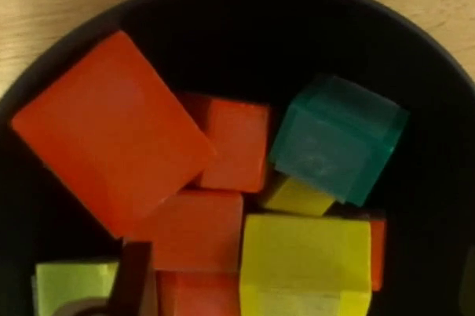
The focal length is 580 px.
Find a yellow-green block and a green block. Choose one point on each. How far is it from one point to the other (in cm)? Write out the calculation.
Yellow-green block: at (68, 285), depth ≈ 19.1 cm
Green block: at (337, 145), depth ≈ 18.1 cm
Offset across the image ≈ 9.8 cm
Depth offset = 19.1 − 18.1 = 1.0 cm
Straight-line distance = √(offset across the image² + depth offset²) = √(9.8² + 1.0²) = 9.9 cm
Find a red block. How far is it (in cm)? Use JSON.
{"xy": [114, 136], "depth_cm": 16.2}
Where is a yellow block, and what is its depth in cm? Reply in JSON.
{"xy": [306, 259], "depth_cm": 18.6}
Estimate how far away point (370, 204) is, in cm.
22.3
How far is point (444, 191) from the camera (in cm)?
19.7
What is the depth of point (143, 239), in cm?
18.2
